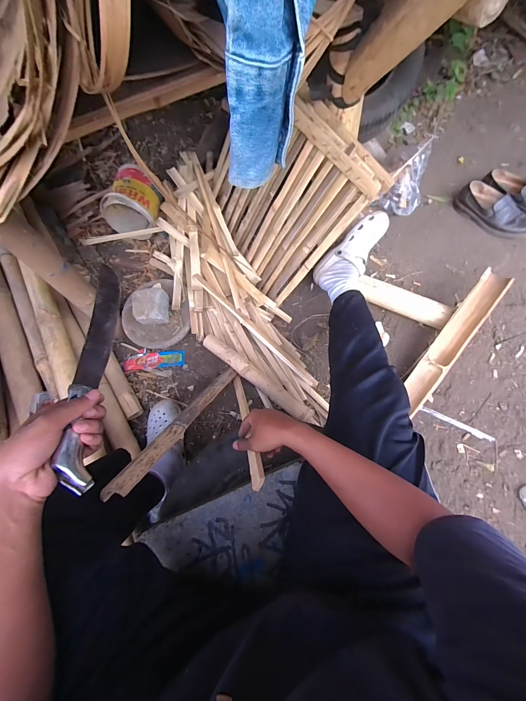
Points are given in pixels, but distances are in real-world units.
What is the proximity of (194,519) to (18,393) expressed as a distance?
59.5cm

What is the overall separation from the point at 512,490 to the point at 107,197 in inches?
60.62

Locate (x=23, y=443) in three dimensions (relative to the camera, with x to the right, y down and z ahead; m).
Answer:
(-0.237, 0.092, 0.278)

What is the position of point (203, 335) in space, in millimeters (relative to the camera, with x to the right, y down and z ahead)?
(-200, -50, 938)

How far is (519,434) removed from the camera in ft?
2.708

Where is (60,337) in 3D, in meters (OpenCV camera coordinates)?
(-0.570, -0.038, 0.791)

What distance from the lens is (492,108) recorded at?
3.721 feet

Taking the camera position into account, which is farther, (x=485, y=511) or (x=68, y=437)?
(x=485, y=511)

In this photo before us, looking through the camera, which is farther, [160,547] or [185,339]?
[185,339]

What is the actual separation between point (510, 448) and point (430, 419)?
224mm

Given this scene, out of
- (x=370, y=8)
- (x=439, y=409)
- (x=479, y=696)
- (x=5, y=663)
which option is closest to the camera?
(x=479, y=696)

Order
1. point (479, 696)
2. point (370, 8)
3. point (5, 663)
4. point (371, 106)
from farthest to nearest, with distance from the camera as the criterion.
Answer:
point (371, 106) → point (370, 8) → point (5, 663) → point (479, 696)

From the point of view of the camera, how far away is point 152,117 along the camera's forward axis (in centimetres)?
129.3

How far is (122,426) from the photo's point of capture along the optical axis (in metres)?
0.795

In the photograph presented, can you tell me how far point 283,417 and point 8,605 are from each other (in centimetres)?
36.4

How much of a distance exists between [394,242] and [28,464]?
3.864 feet

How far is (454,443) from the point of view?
83.1 centimetres

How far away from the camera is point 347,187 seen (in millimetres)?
671

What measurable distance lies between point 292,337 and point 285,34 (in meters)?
0.781

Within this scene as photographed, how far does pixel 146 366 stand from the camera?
0.941 meters

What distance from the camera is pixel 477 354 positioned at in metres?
0.901

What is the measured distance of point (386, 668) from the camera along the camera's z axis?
225mm

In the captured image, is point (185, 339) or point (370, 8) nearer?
point (370, 8)
